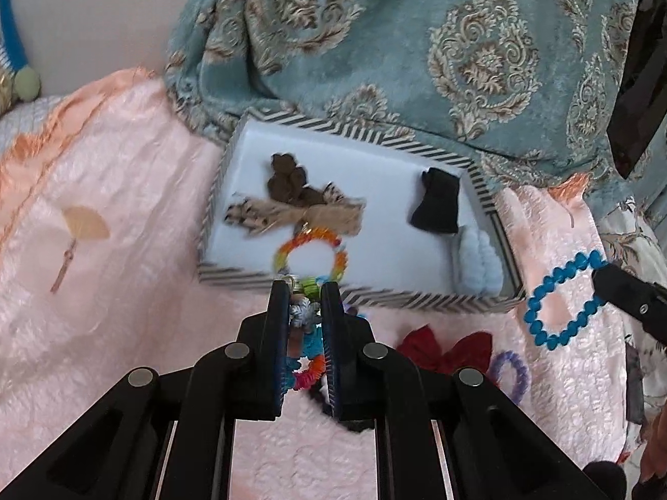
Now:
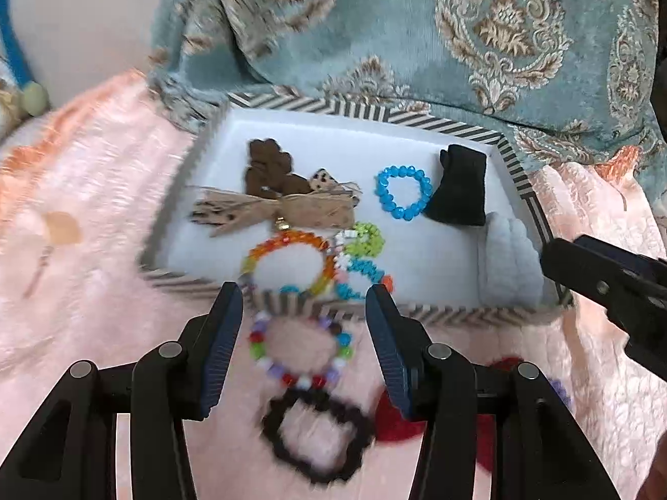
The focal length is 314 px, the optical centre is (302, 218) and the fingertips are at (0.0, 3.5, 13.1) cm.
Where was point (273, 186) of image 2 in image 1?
[295, 196]
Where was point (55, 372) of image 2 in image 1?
[100, 368]
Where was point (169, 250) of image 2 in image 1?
[210, 247]
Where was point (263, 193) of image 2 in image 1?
[289, 202]
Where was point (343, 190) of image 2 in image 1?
[355, 203]
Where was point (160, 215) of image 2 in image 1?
[206, 217]
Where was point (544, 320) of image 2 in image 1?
[502, 309]
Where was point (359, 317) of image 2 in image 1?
[371, 303]
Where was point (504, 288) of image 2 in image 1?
[475, 282]
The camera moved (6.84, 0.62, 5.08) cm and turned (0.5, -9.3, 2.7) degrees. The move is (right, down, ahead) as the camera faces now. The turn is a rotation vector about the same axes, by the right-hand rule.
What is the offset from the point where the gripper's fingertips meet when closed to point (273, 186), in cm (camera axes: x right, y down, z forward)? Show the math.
Match in image 1: (295, 196)
Lens distortion: small
With the camera's turn undone = (295, 196) rotated by (-0.5, 9.3, -2.7) degrees = (345, 198)
Disparity in x = 345 − 273 = 72 px
Pixels from centre = 345 − 302 = 43 px
Depth = (focal length × move right − pixels from centre × move ahead) / disparity = (314 × 6.84 − 43 × 5.08) / 72 = (2147.76 − 218.44) / 72 = 1929.32 / 72 = 26.8 cm
Right of the camera = (x − centre x) × depth / focal length = (273 − 302) × 26.8 / 314 = -2.5 cm
Down from the camera = (y − centre y) × depth / focal length = (186 − 218) × 26.8 / 314 = -2.7 cm
Offset = (right, down, depth) − fingertips = (-2.5, -2.7, 26.8) − (0.0, 3.5, 13.1) = (-2.5, -6.2, 13.7) cm
Is that point where the fingertips would close? no
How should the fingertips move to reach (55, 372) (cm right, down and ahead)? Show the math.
Match in image 1: (100, 368)
Lens distortion: too large to triangulate
Estimated depth ≈ 14.5 cm
Right of the camera ≈ -17.0 cm
Down from the camera ≈ 10.6 cm
Offset = (right, down, depth) − fingertips = (-17.0, 10.6, 14.5) − (0.0, 3.5, 13.1) = (-17.0, 7.1, 1.4) cm
Is that point where the fingertips would close? no
